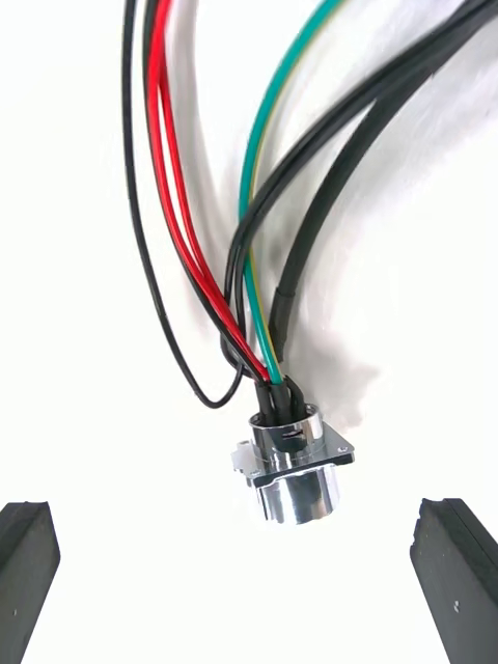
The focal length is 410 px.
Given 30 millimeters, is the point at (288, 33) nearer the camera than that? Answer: No.
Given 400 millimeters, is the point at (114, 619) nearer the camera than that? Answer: Yes.
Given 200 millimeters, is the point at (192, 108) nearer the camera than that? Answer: Yes.
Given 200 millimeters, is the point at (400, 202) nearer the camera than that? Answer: Yes.
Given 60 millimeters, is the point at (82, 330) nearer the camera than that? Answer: No.
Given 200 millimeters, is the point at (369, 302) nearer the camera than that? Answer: Yes.
